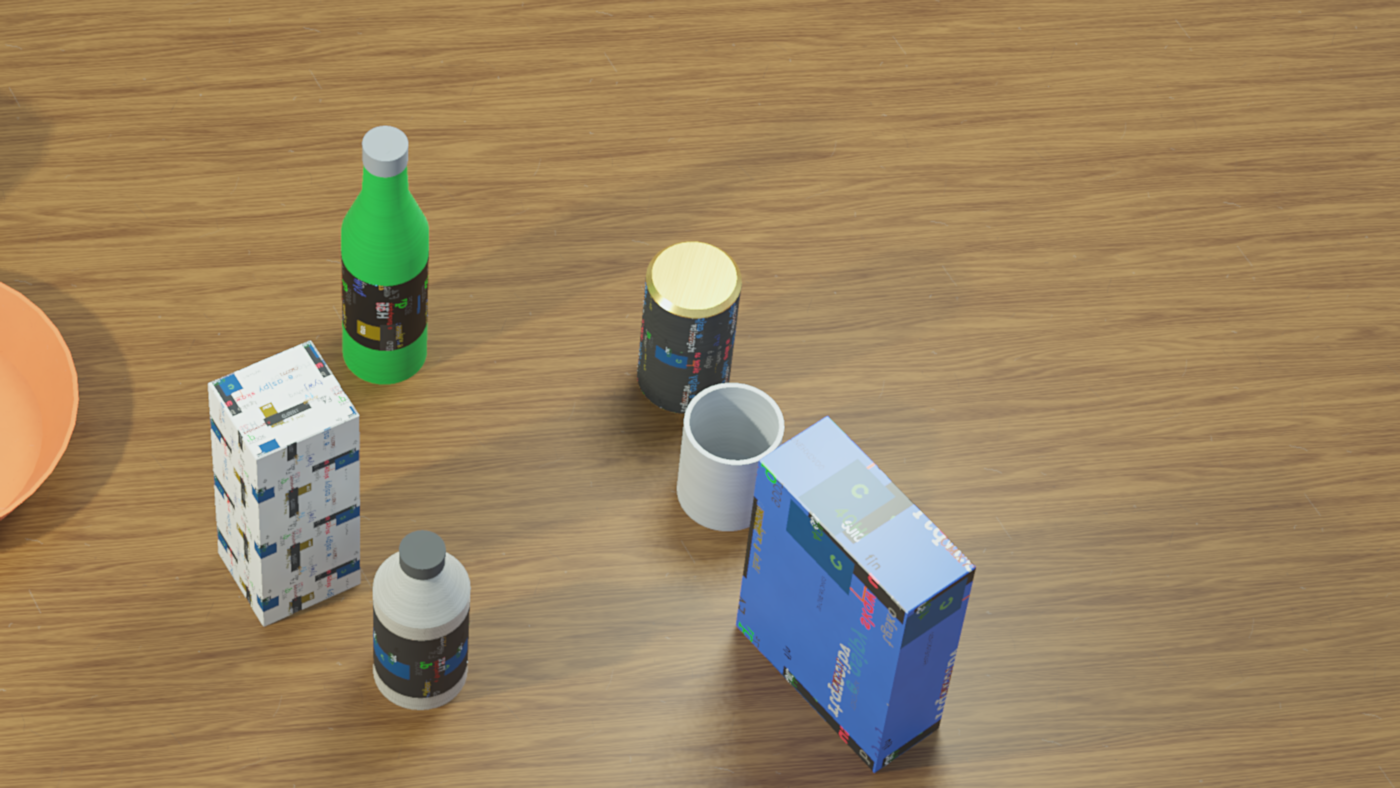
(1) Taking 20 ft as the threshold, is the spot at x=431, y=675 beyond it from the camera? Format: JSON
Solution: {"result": false}
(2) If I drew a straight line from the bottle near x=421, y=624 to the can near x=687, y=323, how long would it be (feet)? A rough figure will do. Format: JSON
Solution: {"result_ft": 1}
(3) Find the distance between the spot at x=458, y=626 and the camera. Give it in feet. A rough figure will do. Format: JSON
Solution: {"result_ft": 8}
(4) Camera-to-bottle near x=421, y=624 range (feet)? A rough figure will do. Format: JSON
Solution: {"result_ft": 8}
